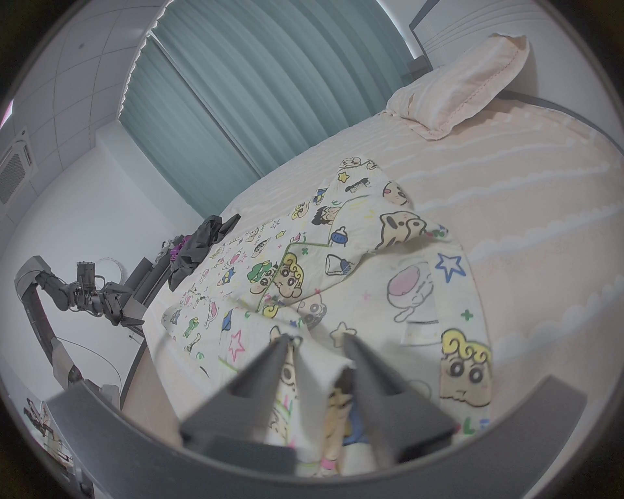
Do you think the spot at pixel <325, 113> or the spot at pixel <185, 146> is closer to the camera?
spot at pixel <325, 113>
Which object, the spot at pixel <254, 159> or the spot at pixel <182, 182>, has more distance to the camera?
spot at pixel <182, 182>
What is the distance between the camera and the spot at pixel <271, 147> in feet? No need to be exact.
5
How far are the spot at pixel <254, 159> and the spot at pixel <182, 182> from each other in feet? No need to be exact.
5
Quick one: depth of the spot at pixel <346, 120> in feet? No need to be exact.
4
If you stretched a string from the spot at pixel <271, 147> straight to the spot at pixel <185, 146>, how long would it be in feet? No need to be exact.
4
